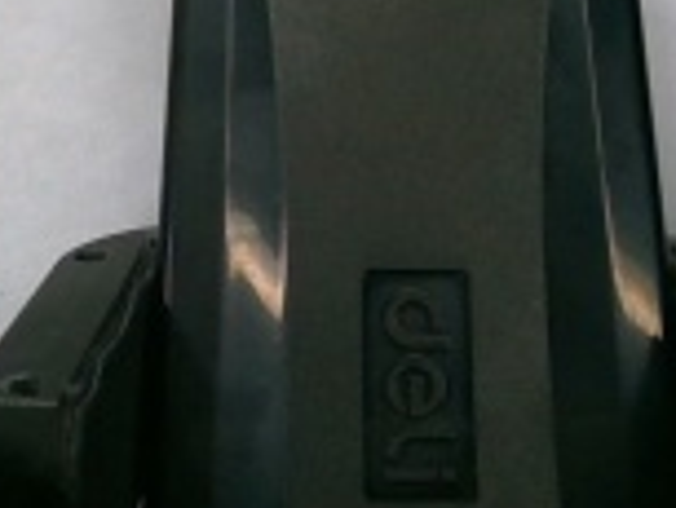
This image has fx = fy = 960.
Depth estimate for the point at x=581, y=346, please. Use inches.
3.1
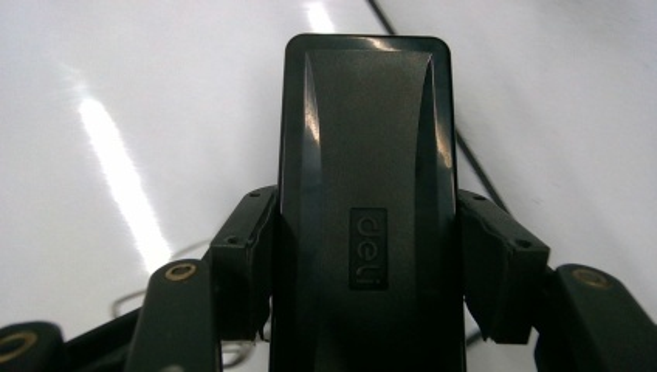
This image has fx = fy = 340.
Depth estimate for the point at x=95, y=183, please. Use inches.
4.6
